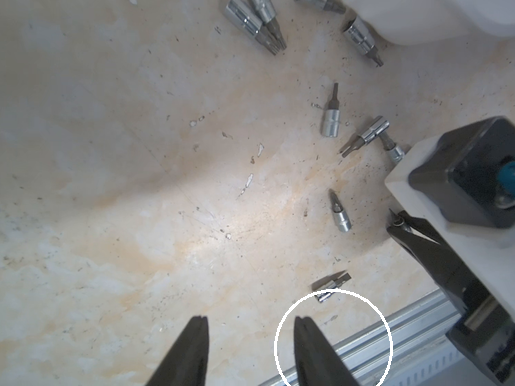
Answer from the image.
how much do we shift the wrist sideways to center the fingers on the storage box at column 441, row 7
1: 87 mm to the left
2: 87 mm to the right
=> 2
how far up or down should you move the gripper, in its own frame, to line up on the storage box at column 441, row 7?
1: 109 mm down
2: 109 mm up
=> 2
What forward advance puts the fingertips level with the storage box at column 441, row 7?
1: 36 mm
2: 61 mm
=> 2
